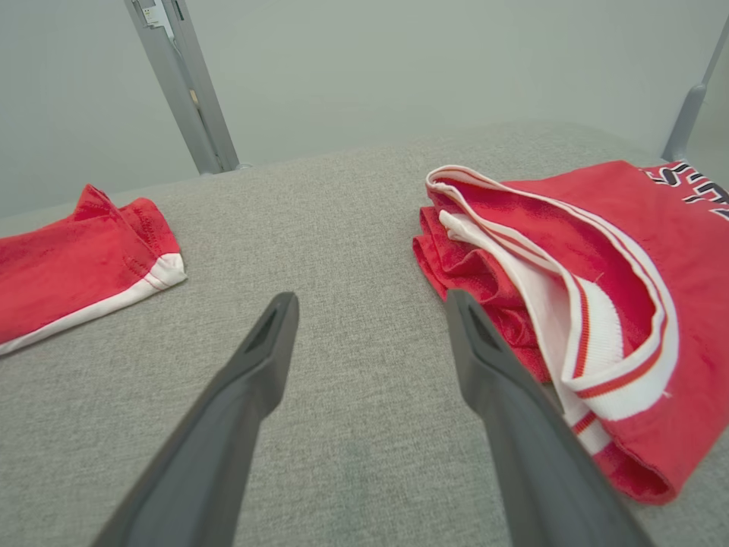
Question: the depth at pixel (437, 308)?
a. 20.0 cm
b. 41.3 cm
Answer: a

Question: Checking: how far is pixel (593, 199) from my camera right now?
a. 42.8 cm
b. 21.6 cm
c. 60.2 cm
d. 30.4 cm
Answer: b

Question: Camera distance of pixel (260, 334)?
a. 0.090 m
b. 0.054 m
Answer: a

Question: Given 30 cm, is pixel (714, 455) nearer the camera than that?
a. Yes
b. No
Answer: a

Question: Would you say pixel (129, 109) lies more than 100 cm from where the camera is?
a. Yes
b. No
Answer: b

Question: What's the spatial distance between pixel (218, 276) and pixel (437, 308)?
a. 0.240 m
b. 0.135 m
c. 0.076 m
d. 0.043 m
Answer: b

